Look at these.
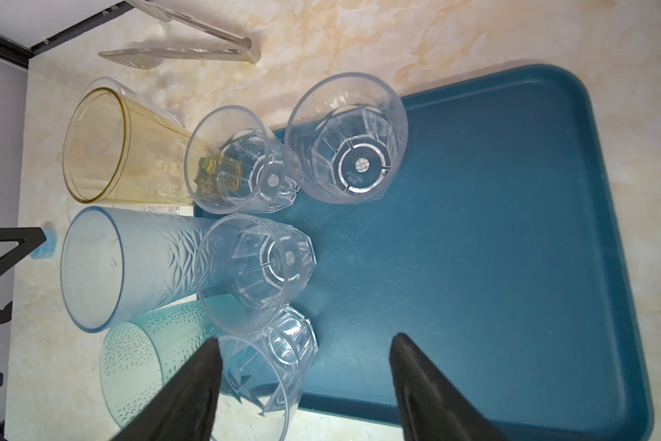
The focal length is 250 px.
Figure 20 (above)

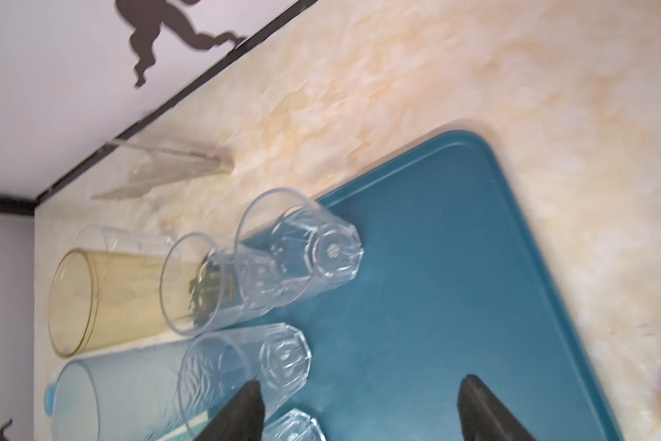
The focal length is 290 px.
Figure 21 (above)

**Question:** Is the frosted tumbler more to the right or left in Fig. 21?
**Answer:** left

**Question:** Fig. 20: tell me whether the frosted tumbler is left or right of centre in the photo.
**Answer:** left

